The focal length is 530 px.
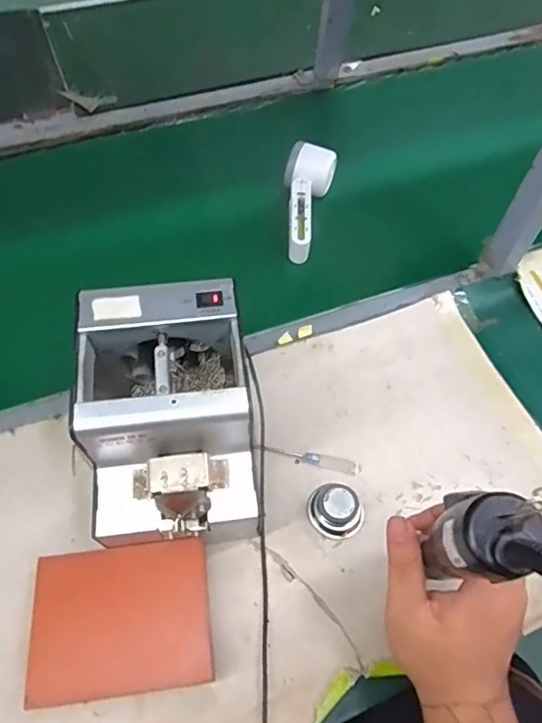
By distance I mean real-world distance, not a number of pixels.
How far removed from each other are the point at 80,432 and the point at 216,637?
20.4 cm

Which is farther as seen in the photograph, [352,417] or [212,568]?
[352,417]

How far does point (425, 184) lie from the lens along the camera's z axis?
0.794 metres

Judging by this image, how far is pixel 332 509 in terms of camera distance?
18.23 inches

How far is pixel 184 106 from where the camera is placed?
0.827 metres

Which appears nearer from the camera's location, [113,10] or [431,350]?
[431,350]

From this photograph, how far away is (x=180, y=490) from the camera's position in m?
0.386

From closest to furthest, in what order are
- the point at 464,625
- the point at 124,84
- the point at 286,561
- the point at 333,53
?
1. the point at 464,625
2. the point at 286,561
3. the point at 333,53
4. the point at 124,84

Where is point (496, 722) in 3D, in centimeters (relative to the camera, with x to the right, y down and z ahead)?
(13.9, 22.2, 32.6)

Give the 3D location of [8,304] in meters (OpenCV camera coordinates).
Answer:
(-0.298, -0.065, 0.603)

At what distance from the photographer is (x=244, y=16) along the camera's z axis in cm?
101.1

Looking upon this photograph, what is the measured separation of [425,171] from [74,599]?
0.724 metres

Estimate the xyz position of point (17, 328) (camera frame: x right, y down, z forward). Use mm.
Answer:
(-294, -38, 616)

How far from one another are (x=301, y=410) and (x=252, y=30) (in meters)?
0.846

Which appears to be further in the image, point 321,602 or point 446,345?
point 446,345

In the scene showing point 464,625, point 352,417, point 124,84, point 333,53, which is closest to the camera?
point 464,625

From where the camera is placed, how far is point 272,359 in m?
0.560

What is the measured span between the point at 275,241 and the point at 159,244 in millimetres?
160

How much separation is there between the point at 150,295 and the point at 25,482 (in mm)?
216

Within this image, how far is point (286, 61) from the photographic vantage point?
1065 mm

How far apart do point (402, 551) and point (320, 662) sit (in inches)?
5.69

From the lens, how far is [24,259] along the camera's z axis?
1.971 feet

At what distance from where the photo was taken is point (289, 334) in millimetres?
569
